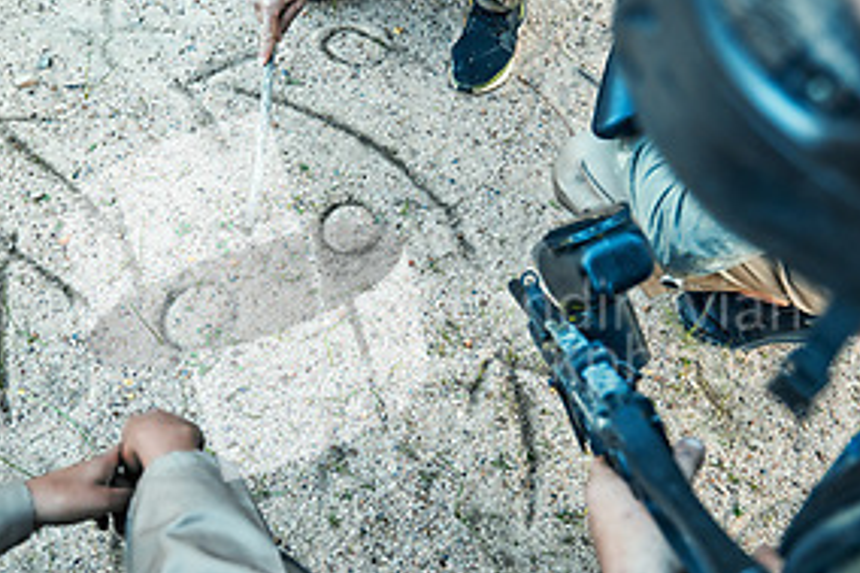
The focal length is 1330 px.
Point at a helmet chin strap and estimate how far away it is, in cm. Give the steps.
Position in the image: (816, 359)
Edge pixels: (785, 404), (849, 307)
Size in the image = √((849 − 785)² + (404 − 307)²) = 116 px
Real size ≈ 8.4 cm
Distance from the camera = focal length × real size / size in the image = 1330 × 8.4 / 116 = 96.3 cm
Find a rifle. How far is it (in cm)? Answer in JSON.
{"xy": [643, 444], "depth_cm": 129.1}
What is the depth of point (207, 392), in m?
1.80
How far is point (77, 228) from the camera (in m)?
1.92
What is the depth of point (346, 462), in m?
1.76
